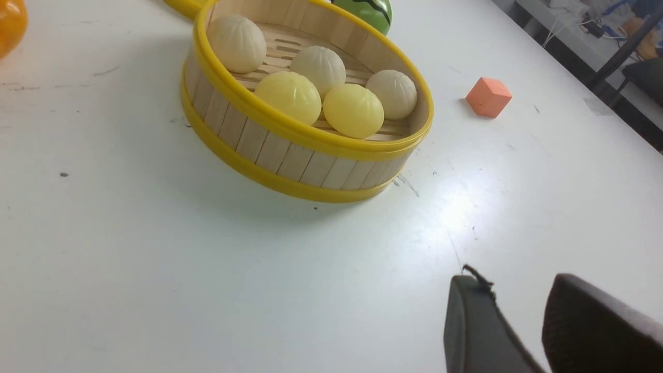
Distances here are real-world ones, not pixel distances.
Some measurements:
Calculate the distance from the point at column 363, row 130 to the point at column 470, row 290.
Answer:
0.312 meters.
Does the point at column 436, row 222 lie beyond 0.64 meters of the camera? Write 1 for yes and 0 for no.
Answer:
0
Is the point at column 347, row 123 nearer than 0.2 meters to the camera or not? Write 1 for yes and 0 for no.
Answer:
0
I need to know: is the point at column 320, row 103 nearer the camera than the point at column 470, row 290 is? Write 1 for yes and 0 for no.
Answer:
0
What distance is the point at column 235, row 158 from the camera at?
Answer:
0.364 meters.
